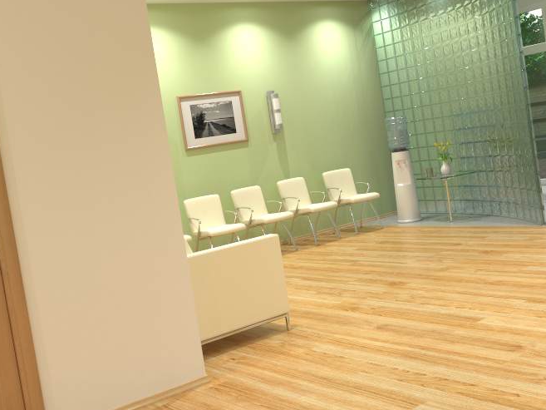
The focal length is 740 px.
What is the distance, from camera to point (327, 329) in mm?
5507

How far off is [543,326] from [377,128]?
6.88 metres

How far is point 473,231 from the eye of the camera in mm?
8887

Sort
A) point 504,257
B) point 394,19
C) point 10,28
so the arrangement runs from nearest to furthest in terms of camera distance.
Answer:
point 10,28 → point 504,257 → point 394,19

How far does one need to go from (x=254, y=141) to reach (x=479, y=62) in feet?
10.2

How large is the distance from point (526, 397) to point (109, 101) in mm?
2788

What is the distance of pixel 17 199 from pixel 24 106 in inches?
20.1

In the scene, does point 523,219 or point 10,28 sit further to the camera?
point 523,219

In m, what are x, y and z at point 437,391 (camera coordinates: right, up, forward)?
(0.87, -0.99, 3.97)

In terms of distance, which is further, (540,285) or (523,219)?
(523,219)

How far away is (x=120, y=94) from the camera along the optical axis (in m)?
4.37

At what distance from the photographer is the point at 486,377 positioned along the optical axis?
13.3 feet

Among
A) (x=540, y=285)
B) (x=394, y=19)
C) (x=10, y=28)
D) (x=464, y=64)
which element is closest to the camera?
(x=10, y=28)

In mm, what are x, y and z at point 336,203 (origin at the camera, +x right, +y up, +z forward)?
(846, 24, 9894)

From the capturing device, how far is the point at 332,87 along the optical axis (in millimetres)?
10858

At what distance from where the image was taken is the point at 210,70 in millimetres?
9586

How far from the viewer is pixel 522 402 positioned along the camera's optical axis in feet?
12.0

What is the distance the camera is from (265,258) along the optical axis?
5509 millimetres

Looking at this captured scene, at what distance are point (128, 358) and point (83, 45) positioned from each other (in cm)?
185

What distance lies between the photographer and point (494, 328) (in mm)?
4912

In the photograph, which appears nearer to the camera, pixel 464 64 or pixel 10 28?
pixel 10 28

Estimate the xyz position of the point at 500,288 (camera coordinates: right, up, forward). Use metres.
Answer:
(1.82, -0.67, 5.94)

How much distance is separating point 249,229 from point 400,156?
2394 mm
